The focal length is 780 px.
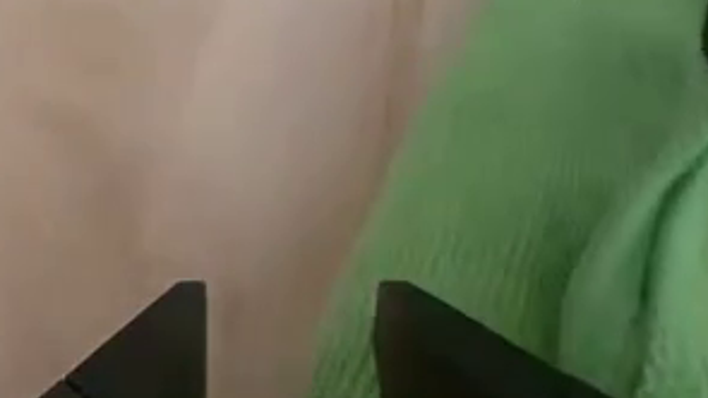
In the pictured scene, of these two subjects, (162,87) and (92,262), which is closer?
(92,262)

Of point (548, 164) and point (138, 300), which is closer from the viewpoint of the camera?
point (138, 300)

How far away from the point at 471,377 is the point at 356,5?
0.407ft

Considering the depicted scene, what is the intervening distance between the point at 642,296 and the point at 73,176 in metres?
0.10

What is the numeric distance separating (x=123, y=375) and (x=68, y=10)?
0.10m

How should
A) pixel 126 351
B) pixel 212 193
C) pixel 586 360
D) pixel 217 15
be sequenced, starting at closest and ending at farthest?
pixel 126 351 → pixel 586 360 → pixel 212 193 → pixel 217 15

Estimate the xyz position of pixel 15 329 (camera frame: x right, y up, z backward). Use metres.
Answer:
(-0.052, -0.020, -0.114)

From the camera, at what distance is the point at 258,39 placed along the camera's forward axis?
168 mm

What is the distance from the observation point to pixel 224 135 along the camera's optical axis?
15.0 centimetres

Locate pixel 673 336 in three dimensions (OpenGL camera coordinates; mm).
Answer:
(46, -20, -122)

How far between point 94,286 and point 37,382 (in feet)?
0.06

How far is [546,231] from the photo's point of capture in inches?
5.58

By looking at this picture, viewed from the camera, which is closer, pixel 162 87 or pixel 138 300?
pixel 138 300

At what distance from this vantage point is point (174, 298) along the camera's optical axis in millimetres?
96

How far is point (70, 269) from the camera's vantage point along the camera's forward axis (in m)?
0.12

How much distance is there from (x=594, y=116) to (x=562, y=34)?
2.4 cm

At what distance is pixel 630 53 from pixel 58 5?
0.12 metres

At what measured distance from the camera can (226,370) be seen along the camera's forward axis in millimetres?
124

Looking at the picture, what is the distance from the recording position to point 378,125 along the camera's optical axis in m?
0.17

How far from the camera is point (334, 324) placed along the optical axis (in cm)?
12.6

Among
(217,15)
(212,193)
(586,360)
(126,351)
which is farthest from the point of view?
(217,15)

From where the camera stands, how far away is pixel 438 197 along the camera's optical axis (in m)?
0.14

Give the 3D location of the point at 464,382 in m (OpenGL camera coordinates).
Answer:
(0.011, -0.018, -0.080)
